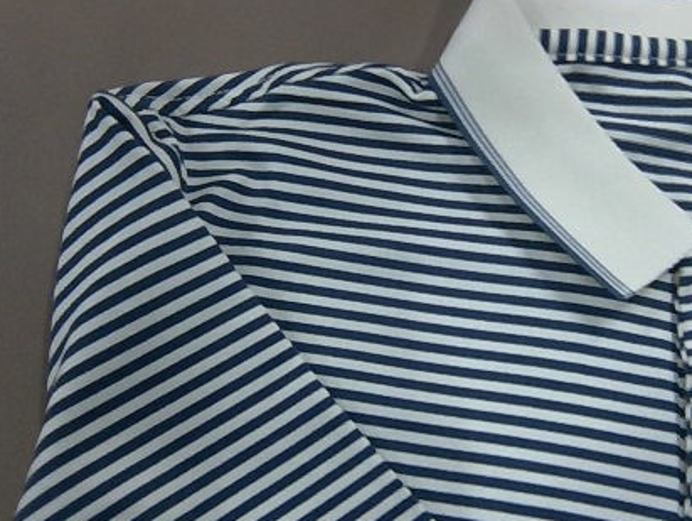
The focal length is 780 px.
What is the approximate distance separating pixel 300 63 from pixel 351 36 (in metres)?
0.021

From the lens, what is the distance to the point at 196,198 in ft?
0.845

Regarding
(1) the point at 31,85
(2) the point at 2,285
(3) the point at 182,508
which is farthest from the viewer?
(1) the point at 31,85

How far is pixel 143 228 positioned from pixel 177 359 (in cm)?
4.3

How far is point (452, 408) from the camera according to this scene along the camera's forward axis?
232 mm

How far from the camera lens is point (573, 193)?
25.1 centimetres

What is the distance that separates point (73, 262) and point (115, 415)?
2.01 inches

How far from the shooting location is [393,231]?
254mm

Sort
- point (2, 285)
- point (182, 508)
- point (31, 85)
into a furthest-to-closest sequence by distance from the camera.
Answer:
point (31, 85), point (2, 285), point (182, 508)

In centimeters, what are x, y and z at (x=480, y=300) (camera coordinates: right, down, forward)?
(4.3, 1.3, 24.5)

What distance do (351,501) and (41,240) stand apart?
128 millimetres

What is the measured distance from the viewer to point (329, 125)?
26.8 centimetres

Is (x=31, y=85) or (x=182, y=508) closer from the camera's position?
(x=182, y=508)

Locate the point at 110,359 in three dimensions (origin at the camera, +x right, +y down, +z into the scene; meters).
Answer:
(-0.068, 0.029, 0.236)

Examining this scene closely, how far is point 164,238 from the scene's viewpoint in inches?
9.73

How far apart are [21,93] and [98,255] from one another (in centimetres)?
7.0

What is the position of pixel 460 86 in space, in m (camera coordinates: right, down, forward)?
(0.038, -0.058, 0.261)

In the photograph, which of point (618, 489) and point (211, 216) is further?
point (211, 216)

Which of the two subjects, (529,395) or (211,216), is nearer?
(529,395)

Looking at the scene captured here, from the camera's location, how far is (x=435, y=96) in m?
0.269

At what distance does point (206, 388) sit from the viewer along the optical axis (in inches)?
9.15

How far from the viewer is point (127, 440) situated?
228 millimetres

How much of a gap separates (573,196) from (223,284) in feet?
0.378
